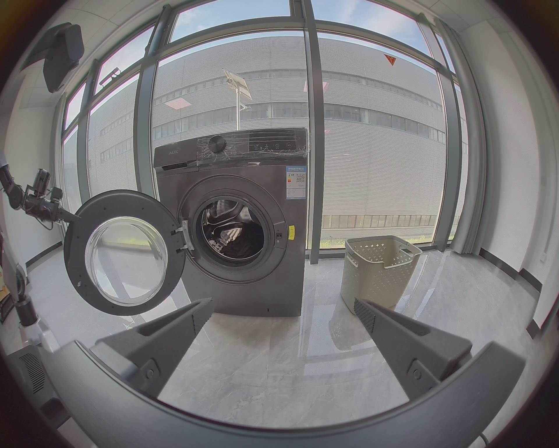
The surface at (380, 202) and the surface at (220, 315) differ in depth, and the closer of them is the surface at (220, 315).
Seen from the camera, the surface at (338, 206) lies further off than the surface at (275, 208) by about 23 inches.
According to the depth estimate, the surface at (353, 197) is 43 inches from the camera.
